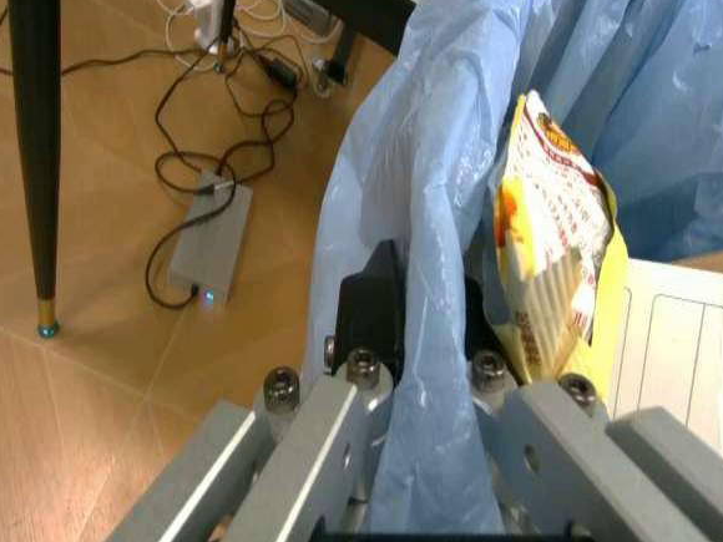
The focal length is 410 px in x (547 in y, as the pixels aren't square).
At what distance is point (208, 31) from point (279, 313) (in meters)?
0.763

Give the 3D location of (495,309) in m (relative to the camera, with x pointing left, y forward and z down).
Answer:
(-0.037, 0.112, 0.008)

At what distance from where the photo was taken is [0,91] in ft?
3.270

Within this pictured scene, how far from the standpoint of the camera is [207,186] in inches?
41.48

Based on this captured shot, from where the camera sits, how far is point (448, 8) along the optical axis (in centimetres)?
15.8

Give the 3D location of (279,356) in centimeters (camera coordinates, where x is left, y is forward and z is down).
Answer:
(19.0, 95.5, 15.2)

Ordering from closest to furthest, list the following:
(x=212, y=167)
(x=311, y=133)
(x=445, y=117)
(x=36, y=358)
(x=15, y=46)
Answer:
(x=445, y=117) < (x=15, y=46) < (x=36, y=358) < (x=212, y=167) < (x=311, y=133)

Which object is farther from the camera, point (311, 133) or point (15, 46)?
point (311, 133)

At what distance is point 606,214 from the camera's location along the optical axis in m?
0.126

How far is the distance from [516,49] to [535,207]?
0.051 meters

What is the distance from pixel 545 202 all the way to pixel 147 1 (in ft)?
5.081

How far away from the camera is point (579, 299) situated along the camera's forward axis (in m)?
0.109

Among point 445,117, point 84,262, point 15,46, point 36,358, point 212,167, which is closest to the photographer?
point 445,117

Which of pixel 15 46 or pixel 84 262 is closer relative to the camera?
pixel 15 46

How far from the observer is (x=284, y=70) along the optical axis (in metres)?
1.399

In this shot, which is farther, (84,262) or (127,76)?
(127,76)

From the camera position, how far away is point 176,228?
100.7 cm

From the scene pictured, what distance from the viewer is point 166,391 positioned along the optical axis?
83.8cm

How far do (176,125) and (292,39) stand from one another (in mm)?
559

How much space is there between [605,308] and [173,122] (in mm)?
1235

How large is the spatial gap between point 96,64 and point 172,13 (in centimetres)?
30.7

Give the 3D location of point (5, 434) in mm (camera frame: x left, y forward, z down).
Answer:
(619, 718, 213)

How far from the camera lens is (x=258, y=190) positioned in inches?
45.29
